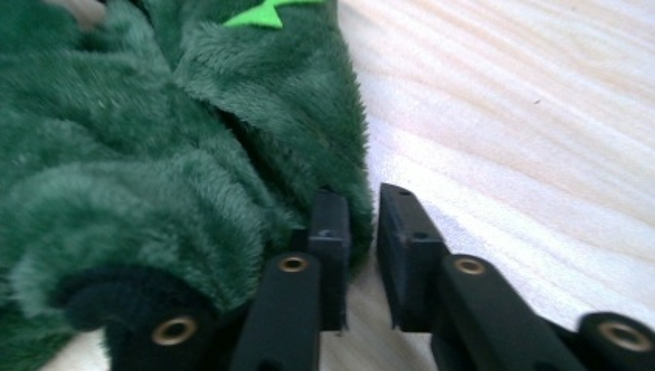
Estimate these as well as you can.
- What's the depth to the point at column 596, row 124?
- 12.3 cm.
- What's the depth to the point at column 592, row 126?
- 12.3 cm.
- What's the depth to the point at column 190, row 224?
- 7.8 cm.
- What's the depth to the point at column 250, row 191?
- 9.2 cm.
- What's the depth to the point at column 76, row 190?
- 7.5 cm.
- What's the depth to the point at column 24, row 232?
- 7.4 cm.
